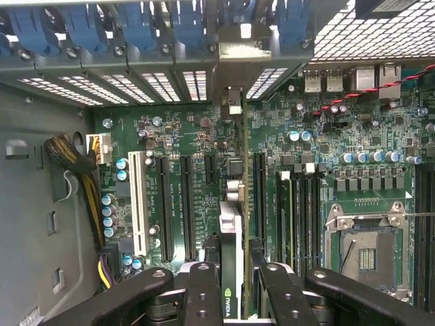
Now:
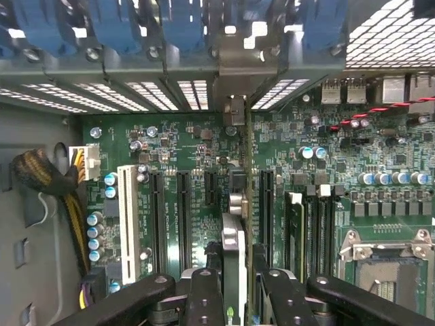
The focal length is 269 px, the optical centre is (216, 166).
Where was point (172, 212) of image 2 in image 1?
[176, 193]
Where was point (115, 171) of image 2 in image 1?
[126, 156]
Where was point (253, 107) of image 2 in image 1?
[246, 97]
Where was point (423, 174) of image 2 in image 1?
[396, 153]
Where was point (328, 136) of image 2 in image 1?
[312, 121]
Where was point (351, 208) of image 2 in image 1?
[334, 185]
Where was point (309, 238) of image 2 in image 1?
[298, 212]
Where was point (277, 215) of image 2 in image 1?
[269, 192]
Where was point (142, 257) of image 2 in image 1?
[151, 232]
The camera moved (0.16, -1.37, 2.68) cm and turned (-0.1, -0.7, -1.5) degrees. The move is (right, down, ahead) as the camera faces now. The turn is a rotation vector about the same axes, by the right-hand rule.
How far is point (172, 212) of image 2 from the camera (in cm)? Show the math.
Match in image 1: (176, 193)
Lens distortion: small
Corrected for the turn = (176, 193) rotated by (0.1, 0.7, 1.5) degrees = (179, 191)
Shift in y = 191 − 212 = -21 px
Pixels from centre = 191 − 166 = 25 px
Depth = (focal length × move down − pixels from centre × move ahead) ÷ shift = (269 × (-1.37) − 25 × 2.68) ÷ (-21) = (-368.53 − 67) ÷ (-21) = -435.53 ÷ (-21) = 20.7 cm
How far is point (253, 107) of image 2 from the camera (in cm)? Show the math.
Match in image 1: (246, 97)
Lens distortion: small
Corrected for the turn = (246, 97) rotated by (0.1, 0.7, 1.5) degrees = (251, 97)
Shift in y = 97 − 107 = -10 px
Pixels from centre = 97 − 166 = -69 px
Depth = (focal length × move down − pixels from centre × move ahead) ÷ shift = (269 × (-1.37) − (-69) × 2.68) ÷ (-10) = (-368.53 − (-184.92)) ÷ (-10) = -183.61 ÷ (-10) = 18.4 cm
